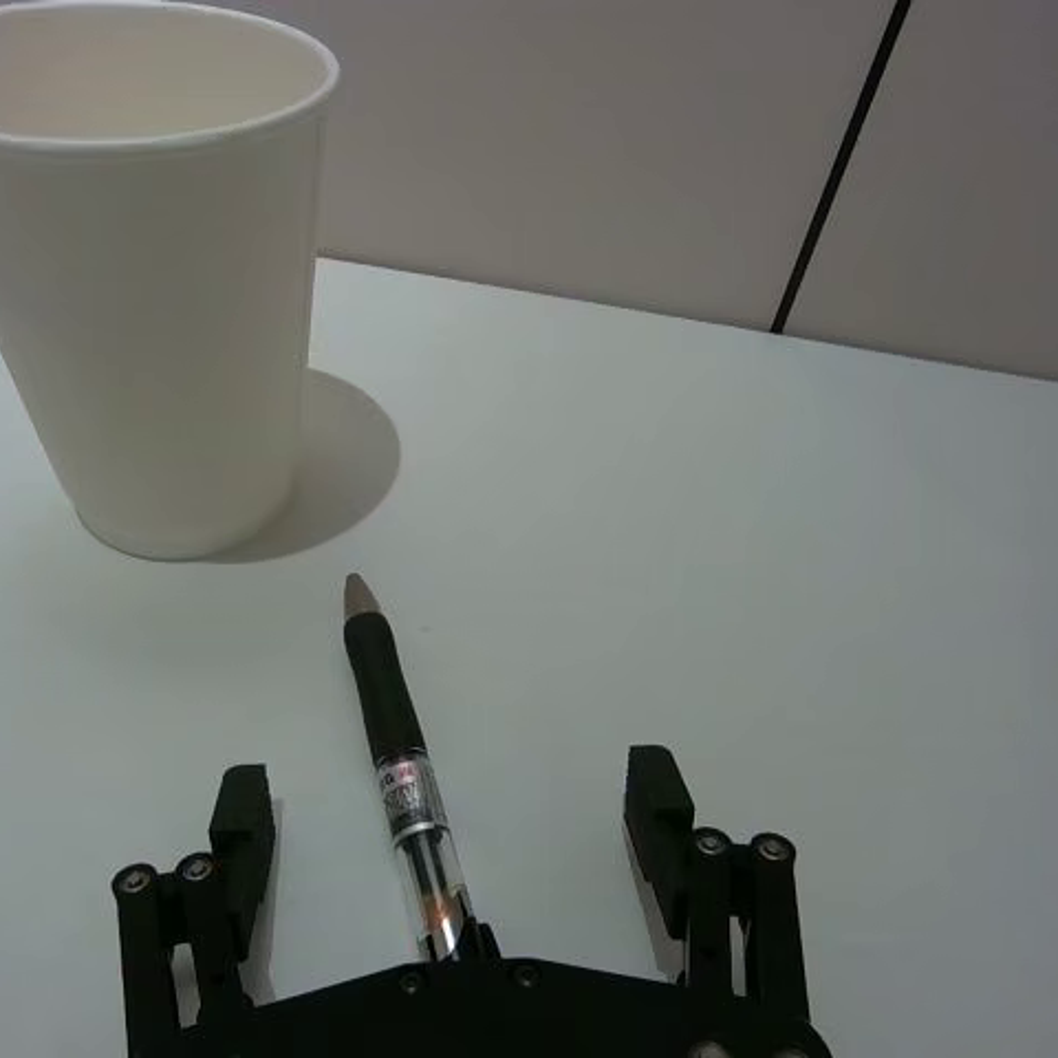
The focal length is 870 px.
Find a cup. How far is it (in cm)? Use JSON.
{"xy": [117, 153], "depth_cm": 14.8}
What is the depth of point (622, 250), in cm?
33.3
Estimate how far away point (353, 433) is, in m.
0.282
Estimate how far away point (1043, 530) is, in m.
0.267
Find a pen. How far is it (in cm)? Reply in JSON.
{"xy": [446, 926], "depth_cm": 16.3}
